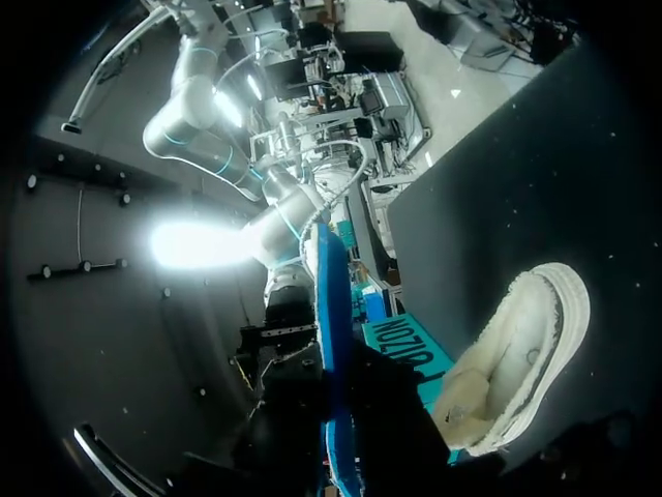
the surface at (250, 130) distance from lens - 349 centimetres
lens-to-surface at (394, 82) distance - 135 centimetres
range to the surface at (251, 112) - 339 centimetres
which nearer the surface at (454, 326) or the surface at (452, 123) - the surface at (454, 326)
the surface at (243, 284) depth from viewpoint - 297 centimetres
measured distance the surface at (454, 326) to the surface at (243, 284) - 310 centimetres
